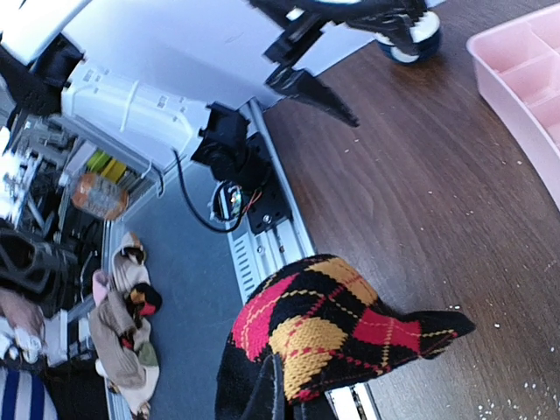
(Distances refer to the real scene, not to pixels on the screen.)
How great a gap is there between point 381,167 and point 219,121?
227mm

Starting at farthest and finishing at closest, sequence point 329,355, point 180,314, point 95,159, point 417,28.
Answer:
1. point 95,159
2. point 180,314
3. point 417,28
4. point 329,355

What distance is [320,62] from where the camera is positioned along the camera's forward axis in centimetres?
52.8

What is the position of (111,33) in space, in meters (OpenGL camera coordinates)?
(-0.324, 0.326, -0.424)

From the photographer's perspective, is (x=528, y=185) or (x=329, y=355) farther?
(x=528, y=185)

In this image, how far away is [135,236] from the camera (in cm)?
62.2

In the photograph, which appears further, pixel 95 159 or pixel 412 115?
pixel 95 159

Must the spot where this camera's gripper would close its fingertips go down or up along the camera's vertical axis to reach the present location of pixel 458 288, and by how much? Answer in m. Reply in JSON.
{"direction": "down", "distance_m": 0.033}

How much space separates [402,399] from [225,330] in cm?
26.6

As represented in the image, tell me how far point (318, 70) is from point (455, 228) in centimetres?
39.9

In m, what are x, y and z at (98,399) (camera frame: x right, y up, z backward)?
(-0.455, -0.468, -0.521)

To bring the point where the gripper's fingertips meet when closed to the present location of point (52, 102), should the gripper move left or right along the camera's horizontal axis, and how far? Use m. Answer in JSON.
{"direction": "left", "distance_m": 0.278}

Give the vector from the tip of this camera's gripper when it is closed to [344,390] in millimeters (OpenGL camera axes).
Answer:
(68, -157, -202)

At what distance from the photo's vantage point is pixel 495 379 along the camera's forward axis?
214 millimetres

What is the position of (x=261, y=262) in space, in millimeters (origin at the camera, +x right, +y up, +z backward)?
(-34, -79, -427)

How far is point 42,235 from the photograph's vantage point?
227.9 centimetres

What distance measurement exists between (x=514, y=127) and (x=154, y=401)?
695mm

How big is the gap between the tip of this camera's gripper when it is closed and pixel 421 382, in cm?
25.4

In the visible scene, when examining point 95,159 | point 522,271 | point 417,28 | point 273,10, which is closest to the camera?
point 273,10

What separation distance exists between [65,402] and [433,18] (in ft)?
4.096

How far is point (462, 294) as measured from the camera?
27.2cm

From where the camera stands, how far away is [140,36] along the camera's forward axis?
0.445 meters

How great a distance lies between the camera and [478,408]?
21.0cm

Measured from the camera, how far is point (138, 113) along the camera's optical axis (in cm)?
32.1

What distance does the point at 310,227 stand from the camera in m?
0.411

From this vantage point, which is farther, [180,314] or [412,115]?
[180,314]

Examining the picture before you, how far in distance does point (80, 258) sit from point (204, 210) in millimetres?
2618
